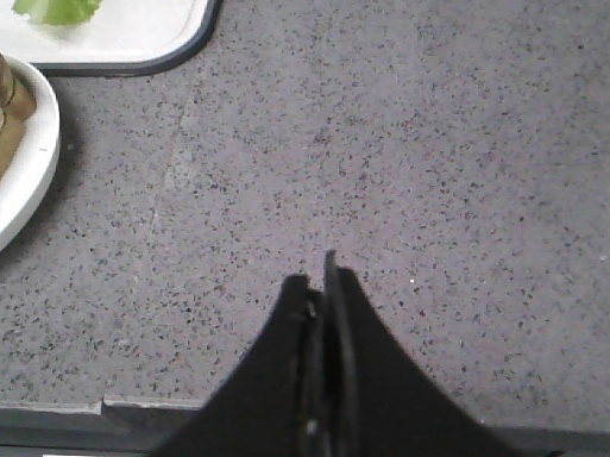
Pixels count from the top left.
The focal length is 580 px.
The gripper tips — how far from the plate at (17, 198)? Measure in inches. Leave out the unit.
10.0
